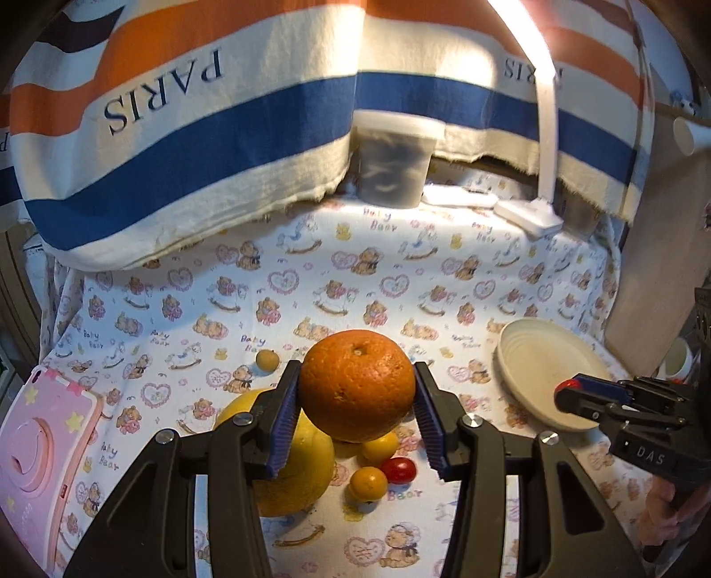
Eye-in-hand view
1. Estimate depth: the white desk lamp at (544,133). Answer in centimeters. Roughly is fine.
25 centimeters
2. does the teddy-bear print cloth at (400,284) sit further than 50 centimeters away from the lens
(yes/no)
no
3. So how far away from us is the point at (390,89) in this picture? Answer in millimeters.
265 millimeters
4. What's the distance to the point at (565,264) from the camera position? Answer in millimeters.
344 millimeters
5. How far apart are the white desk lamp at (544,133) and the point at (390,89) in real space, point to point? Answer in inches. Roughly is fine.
8 inches
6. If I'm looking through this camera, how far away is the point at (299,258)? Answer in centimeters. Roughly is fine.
29 centimeters
